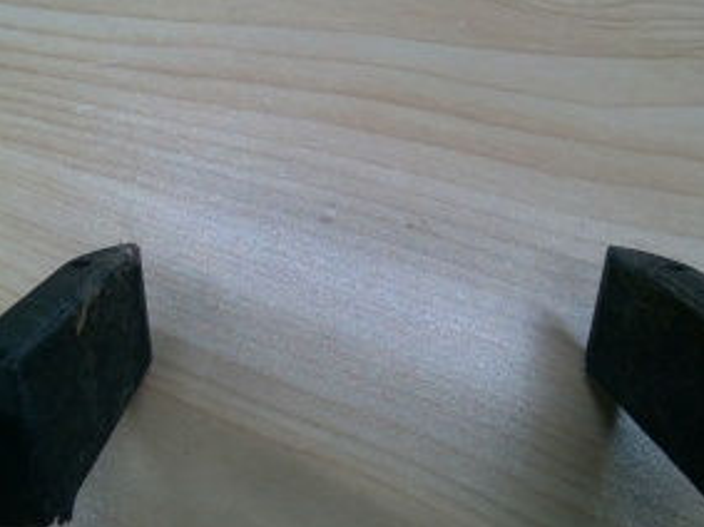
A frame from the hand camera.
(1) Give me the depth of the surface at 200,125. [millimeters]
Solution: 123 mm
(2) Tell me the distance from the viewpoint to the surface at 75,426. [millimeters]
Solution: 68 mm
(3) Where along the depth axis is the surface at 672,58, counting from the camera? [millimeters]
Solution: 140 mm
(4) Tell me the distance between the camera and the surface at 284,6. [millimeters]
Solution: 142 mm
